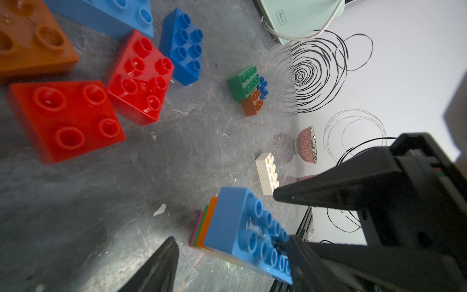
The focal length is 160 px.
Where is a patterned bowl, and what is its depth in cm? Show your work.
Position in the image: (305, 142)
Endpoints: (303, 129), (307, 161)
Size in the image = √((307 - 303)² + (161 - 129)²) = 32 px
Real size ≈ 9.5 cm
Depth = focal length · real size / size in the image = 160 · 9.5 / 32 = 47.5 cm
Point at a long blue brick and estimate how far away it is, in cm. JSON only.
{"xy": [114, 17], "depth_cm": 9.5}
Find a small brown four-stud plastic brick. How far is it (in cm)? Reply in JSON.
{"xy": [252, 104], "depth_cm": 25.4}
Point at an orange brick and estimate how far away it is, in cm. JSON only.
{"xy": [38, 51], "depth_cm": 6.8}
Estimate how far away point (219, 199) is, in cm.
10.0
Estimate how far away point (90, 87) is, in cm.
7.9
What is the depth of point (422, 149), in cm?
10.9
